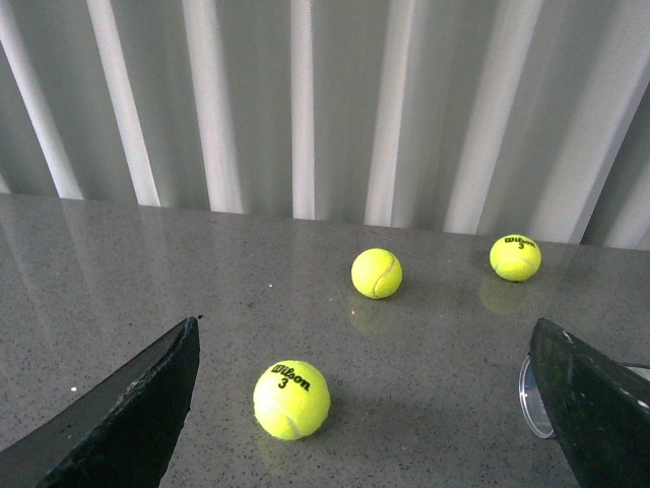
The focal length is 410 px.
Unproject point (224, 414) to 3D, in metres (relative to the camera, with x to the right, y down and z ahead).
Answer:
(-0.095, 0.157, 0.387)

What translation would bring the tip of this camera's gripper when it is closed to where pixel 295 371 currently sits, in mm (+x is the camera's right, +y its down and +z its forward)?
(-35, 85, 255)

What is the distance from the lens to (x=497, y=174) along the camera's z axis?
2.152ft

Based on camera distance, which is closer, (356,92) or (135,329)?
(135,329)

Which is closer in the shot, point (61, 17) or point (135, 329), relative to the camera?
point (135, 329)

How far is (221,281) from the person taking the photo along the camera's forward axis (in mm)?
570

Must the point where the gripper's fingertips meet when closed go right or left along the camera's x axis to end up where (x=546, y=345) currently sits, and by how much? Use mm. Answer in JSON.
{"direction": "right", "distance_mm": 42}

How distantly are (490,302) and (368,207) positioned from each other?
0.896 ft

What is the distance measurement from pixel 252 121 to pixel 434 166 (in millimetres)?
314

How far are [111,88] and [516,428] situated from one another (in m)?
0.734

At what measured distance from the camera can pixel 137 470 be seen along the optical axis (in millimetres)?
74

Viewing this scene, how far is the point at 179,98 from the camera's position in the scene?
0.675 meters

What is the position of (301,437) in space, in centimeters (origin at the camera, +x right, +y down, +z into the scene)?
(-2.0, 16.3, 35.1)

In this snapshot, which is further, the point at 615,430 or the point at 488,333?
the point at 488,333

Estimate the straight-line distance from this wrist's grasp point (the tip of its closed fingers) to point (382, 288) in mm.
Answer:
432

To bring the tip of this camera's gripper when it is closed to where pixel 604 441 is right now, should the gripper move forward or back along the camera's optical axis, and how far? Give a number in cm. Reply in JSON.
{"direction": "back", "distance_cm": 2.5}

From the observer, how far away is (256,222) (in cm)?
72.6

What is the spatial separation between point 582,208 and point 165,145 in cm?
72.1

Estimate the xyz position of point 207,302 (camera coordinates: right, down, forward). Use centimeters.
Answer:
(-15.3, 6.8, 52.9)

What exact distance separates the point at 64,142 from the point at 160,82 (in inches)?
9.06

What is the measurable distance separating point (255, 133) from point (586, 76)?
1.668 ft

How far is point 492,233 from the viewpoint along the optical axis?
0.729 meters

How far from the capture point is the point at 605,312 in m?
0.548

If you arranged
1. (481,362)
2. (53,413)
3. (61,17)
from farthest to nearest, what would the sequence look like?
(61,17), (481,362), (53,413)

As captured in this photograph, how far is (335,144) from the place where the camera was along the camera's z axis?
2.210 feet

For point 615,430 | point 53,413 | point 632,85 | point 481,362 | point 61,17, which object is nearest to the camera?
point 615,430

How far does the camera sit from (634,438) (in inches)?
2.77
